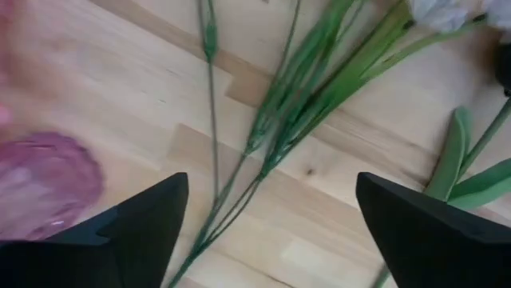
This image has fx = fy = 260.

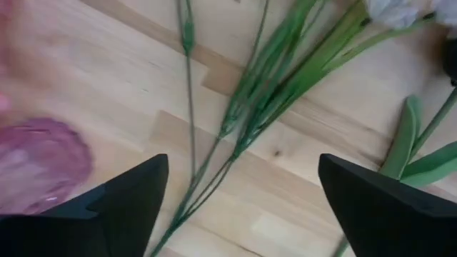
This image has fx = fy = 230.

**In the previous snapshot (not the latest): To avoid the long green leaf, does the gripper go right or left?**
Left.

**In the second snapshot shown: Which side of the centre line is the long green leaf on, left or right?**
Right.

